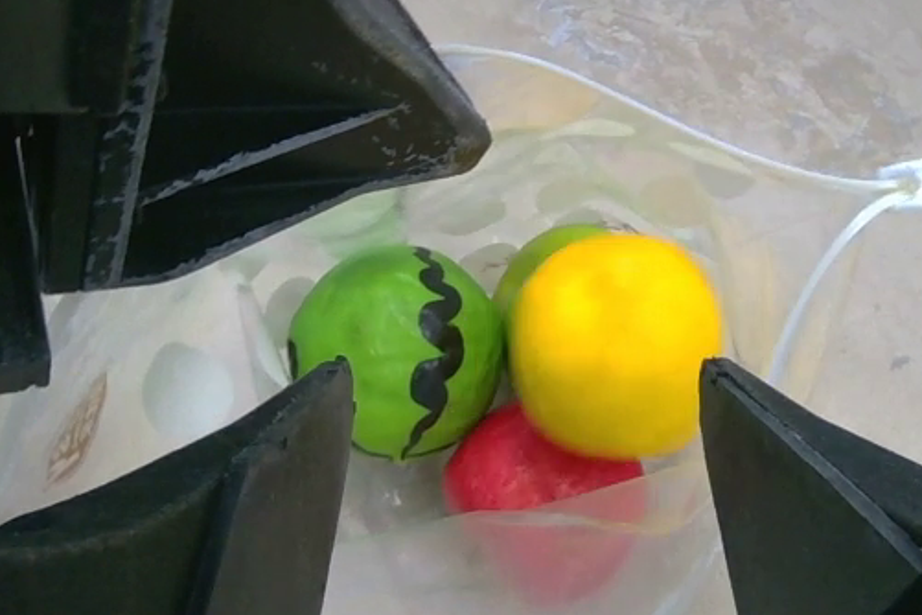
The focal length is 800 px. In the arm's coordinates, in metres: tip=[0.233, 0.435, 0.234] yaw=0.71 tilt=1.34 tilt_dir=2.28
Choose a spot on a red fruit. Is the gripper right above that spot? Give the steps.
Red fruit: at (514, 472)
Going straight down, the gripper lands at: (524, 531)
Gap right in the image ≈ -0.003 m
Gap up in the image ≈ 0.018 m
Image right, in the arm's axes = (cos(yaw), sin(yaw)) = (cos(0.71), sin(0.71)) = (0.758, 0.652)
Image up, in the arm's axes = (-sin(yaw), cos(yaw)) = (-0.652, 0.758)
Move = gap right × image right + gap up × image up = -0.003 × (0.758, 0.652) + 0.018 × (-0.652, 0.758) = (-0.014, 0.012) m
Target = tip + move = (0.233, 0.435) + (-0.014, 0.012) = (0.219, 0.447) m
Distance to move = √((-0.014)² + 0.012²) = 0.018 m
Lined up (within 0.02 m)? 0.018 < 0.02, so yes
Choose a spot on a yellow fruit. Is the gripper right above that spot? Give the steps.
Yellow fruit: at (617, 312)
Going straight down, the gripper lands at: (524, 531)
Gap right in the image ≈ 0.029 m
Gap up in the image ≈ 0.054 m
Image right, in the arm's axes = (cos(yaw), sin(yaw)) = (cos(0.71), sin(0.71)) = (0.758, 0.652)
Image up, in the arm's axes = (-sin(yaw), cos(yaw)) = (-0.652, 0.758)
Move = gap right × image right + gap up × image up = 0.029 × (0.758, 0.652) + 0.054 × (-0.652, 0.758) = (-0.013, 0.060) m
Target = tip + move = (0.233, 0.435) + (-0.013, 0.060) = (0.220, 0.495) m
Distance to move = √((-0.013)² + 0.060²) = 0.061 m
Lined up (within 0.02 m)? 0.061 ≥ 0.02, so no
